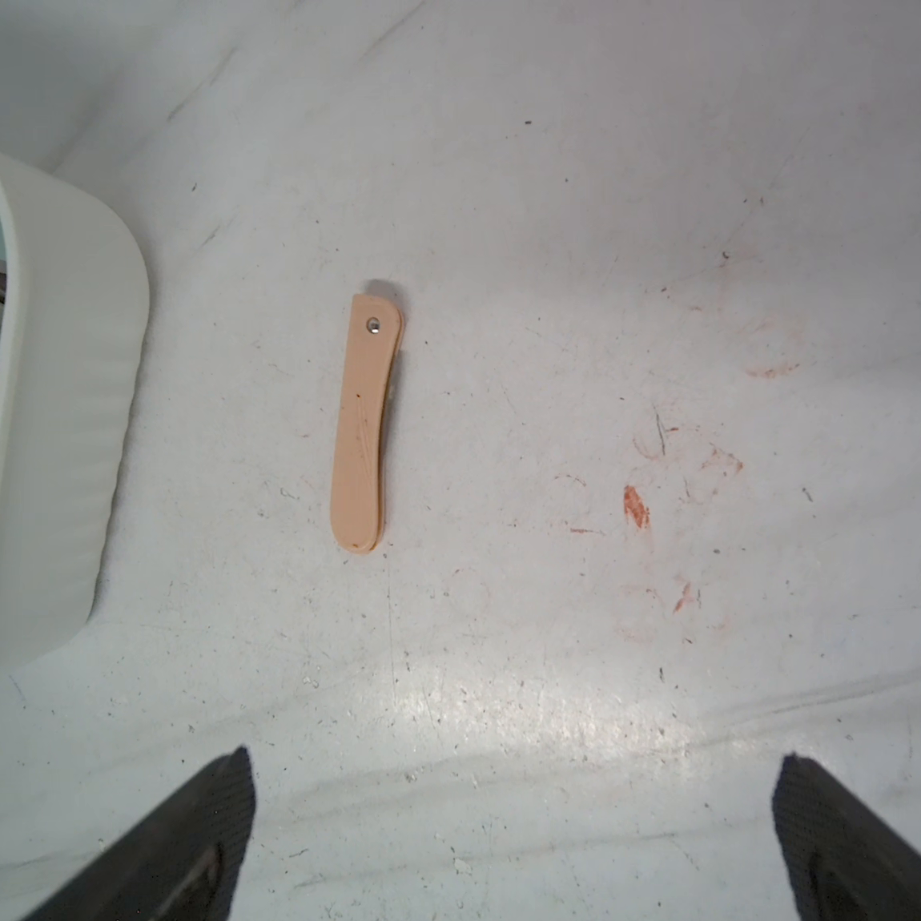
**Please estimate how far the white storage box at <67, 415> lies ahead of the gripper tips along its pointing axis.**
15.1 cm

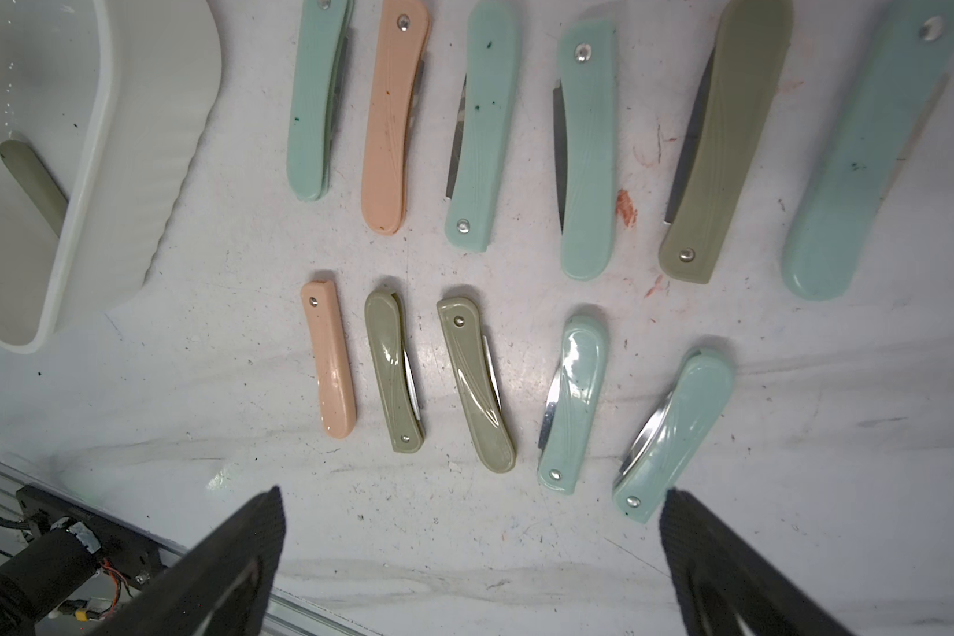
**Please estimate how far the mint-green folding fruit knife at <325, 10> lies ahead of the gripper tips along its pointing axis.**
15.0 cm

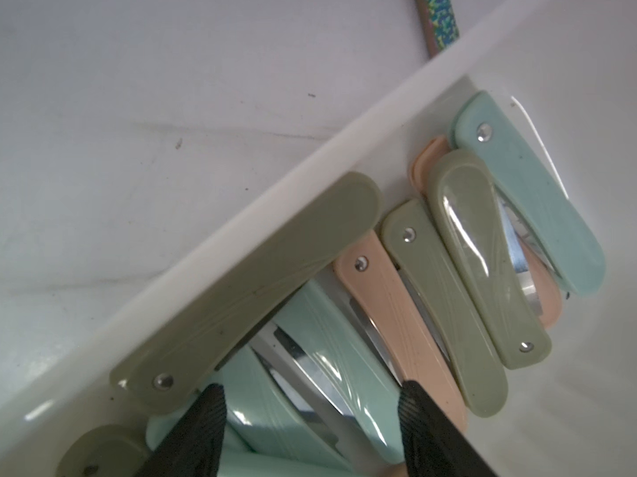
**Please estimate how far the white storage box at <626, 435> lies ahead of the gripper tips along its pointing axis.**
0.7 cm

